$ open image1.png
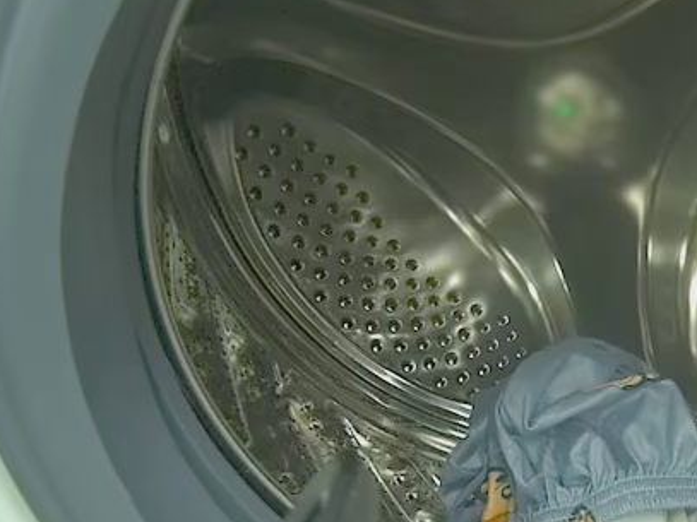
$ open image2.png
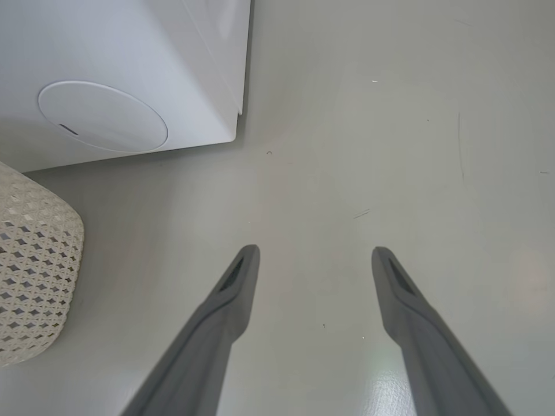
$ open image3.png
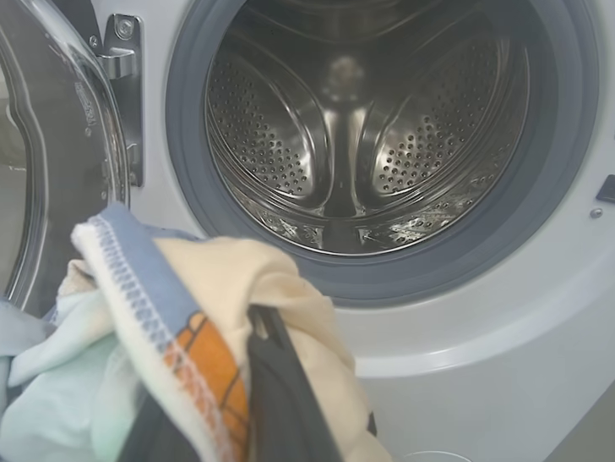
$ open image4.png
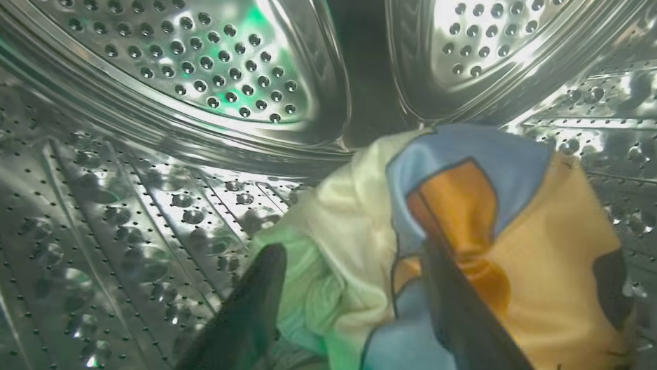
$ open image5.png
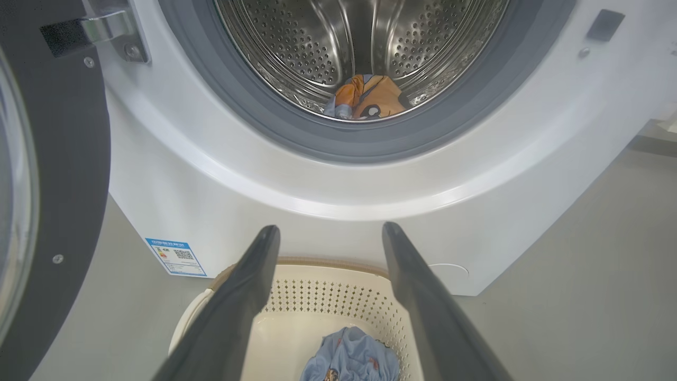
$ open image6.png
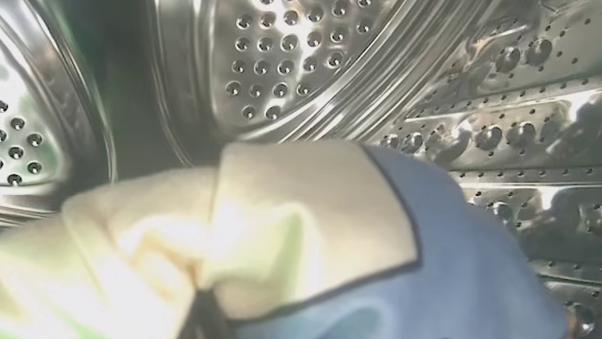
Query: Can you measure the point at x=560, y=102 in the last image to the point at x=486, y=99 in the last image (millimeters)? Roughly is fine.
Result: About 37 millimeters.
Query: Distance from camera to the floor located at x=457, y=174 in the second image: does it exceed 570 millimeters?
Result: No.
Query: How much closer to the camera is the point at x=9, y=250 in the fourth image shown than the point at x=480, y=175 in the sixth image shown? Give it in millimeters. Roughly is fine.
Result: 122 millimeters.
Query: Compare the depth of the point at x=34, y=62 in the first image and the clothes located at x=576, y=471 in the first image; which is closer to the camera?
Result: The point at x=34, y=62 in the first image.
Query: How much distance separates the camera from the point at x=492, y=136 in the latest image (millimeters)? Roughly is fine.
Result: About 311 millimeters.
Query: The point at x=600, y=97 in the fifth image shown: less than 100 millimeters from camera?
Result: No.
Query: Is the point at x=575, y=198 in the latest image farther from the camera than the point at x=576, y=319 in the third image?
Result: No.
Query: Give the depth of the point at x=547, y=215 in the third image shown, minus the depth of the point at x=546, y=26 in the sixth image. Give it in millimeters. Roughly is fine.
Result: 68 millimeters.
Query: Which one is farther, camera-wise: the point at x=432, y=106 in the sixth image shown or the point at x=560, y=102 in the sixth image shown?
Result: The point at x=432, y=106 in the sixth image shown.
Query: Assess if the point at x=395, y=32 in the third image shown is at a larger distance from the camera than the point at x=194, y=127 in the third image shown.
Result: Yes.
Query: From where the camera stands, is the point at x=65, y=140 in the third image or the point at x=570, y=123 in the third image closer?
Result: The point at x=65, y=140 in the third image.
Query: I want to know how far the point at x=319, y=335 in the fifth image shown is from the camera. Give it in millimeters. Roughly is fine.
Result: About 433 millimeters.
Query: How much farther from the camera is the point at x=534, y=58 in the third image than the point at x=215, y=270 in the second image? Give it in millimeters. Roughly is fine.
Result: 51 millimeters.
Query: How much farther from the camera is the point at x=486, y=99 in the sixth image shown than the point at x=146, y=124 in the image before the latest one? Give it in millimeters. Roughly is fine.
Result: 61 millimeters.
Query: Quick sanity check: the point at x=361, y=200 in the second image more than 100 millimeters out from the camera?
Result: Yes.
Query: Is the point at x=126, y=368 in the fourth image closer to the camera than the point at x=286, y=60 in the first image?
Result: Yes.
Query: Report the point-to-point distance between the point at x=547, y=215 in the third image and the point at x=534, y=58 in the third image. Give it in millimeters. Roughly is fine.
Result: About 124 millimeters.
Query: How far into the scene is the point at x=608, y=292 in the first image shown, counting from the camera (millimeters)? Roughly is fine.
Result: About 522 millimeters.
